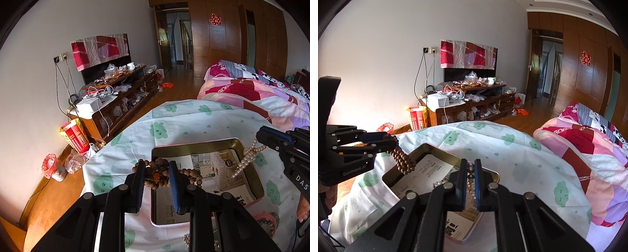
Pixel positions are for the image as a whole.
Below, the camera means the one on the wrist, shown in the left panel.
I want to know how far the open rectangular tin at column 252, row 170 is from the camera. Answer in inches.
6.7 inches
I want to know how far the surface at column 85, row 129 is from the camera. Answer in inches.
44.1 inches
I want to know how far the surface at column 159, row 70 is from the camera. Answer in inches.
98.4 inches
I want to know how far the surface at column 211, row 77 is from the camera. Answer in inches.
46.0 inches
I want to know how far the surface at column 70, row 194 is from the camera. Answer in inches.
29.8 inches
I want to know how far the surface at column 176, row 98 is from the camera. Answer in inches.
71.1 inches
